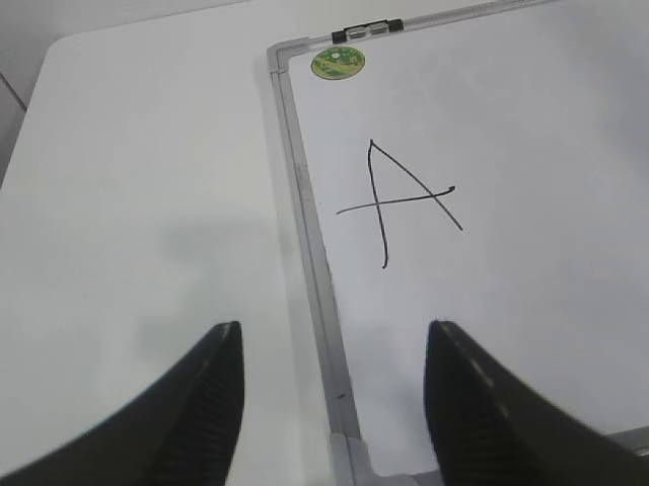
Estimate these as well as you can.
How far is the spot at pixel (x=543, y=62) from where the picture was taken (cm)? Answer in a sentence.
The z-distance from the camera to the spot at pixel (x=543, y=62) is 54.7 cm.
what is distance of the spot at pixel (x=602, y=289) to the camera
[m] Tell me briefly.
The spot at pixel (x=602, y=289) sits 0.383 m from the camera.
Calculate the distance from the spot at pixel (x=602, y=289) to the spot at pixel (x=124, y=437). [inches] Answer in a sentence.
The straight-line distance between the spot at pixel (x=602, y=289) and the spot at pixel (x=124, y=437) is 15.5 in.
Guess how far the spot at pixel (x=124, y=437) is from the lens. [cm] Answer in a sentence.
The spot at pixel (x=124, y=437) appears at a camera distance of 7.2 cm.
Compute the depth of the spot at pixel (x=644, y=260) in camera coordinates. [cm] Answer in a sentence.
From the viewpoint of this photo, the spot at pixel (x=644, y=260) is 39.4 cm away.
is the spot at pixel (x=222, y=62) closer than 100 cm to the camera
Yes
